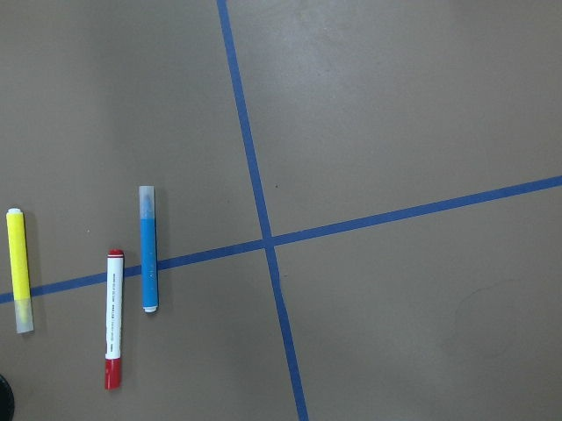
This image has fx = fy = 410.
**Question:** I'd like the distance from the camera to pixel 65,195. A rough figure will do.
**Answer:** 18 inches.

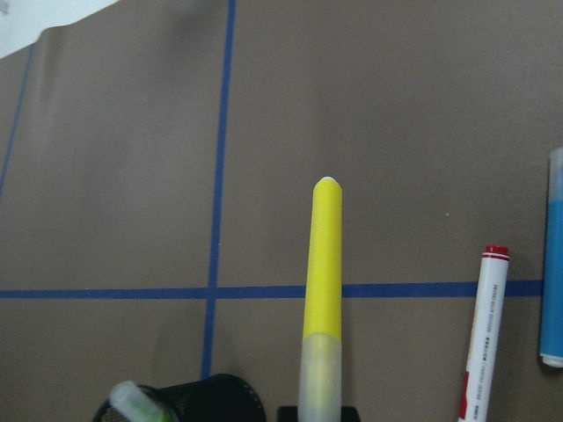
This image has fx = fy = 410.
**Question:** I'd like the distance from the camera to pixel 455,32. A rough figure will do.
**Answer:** 13 inches.

